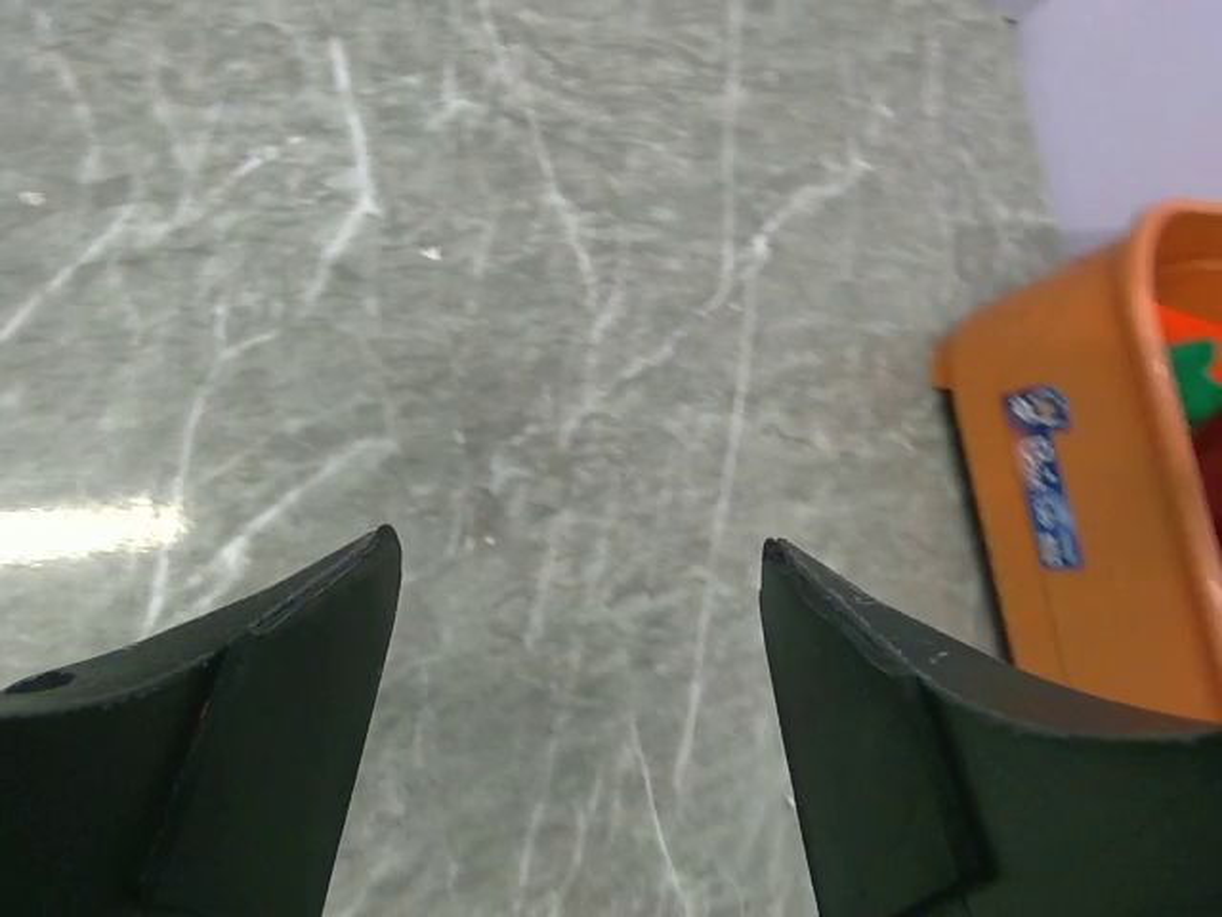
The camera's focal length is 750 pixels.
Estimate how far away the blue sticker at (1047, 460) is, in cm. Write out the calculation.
Actual size ≈ 12.0 cm
Opposite edges: (1031, 386), (1071, 567)
Size in pixels = √((1071 − 1031)² + (567 − 386)²) = 185 px
Depth = focal length × actual size / size in pixels = 750 × 12.0 / 185 = 48.6 cm
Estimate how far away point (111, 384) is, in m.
0.33
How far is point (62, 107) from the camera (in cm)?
33.8
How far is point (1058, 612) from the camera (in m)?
0.49
